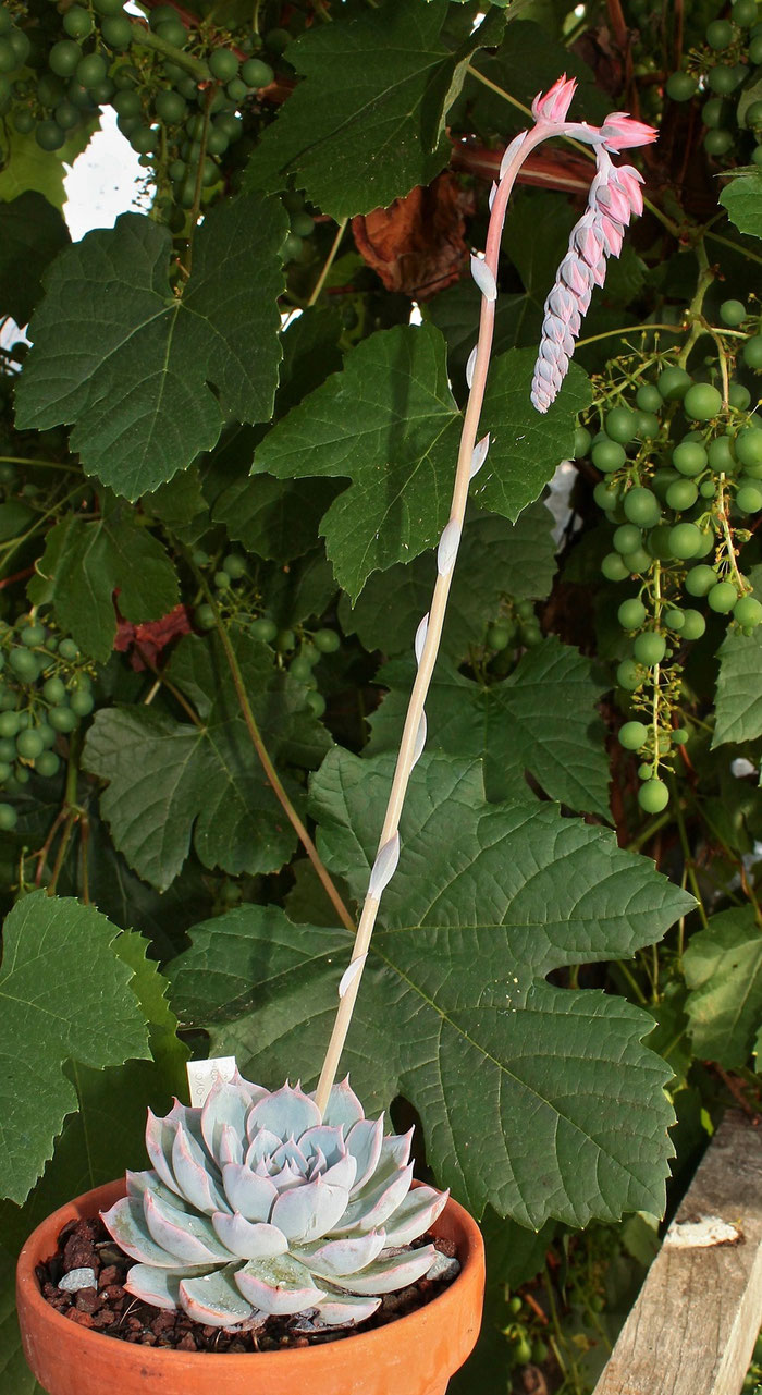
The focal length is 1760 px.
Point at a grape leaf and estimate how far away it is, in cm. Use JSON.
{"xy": [466, 992], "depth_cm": 67.2}
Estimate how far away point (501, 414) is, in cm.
69.6
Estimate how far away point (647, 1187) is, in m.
0.611
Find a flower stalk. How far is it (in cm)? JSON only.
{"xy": [476, 451], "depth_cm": 47.7}
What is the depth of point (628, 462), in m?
0.757
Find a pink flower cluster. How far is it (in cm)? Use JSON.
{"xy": [585, 233], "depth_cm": 43.7}
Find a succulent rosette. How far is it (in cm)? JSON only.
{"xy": [273, 1208], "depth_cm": 47.8}
